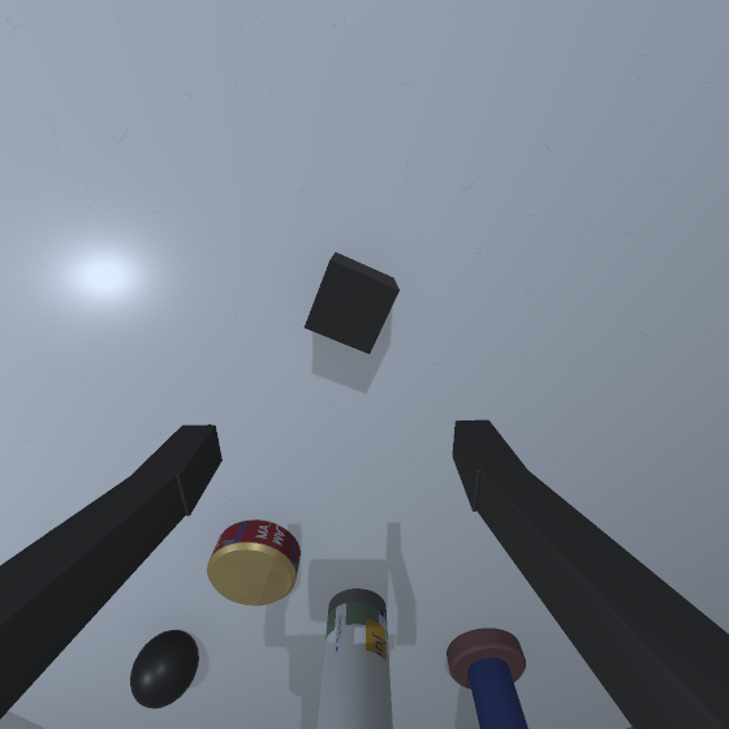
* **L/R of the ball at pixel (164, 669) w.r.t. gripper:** left
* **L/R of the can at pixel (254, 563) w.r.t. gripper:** left
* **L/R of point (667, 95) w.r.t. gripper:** right
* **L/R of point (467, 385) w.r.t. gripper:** right
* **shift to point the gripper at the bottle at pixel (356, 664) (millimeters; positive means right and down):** (+1, +315)
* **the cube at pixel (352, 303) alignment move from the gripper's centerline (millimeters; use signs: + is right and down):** (+1, -15)
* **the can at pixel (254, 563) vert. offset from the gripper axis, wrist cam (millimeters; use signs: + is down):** +231
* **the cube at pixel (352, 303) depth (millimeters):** 231
